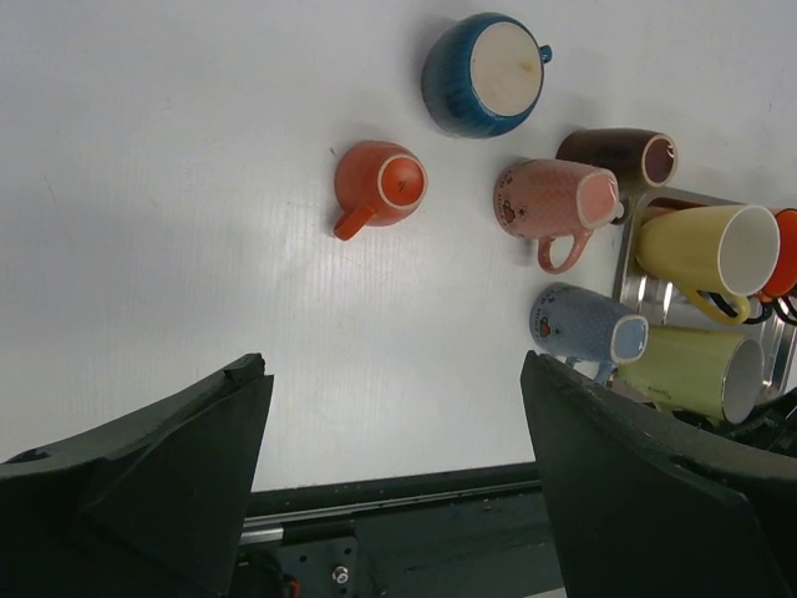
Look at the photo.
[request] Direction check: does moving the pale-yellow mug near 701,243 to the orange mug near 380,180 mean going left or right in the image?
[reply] Left
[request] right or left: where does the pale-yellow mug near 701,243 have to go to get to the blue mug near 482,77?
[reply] Left
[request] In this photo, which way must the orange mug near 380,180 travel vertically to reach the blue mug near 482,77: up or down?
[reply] Up
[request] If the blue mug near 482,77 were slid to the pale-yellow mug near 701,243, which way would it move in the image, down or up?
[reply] Down
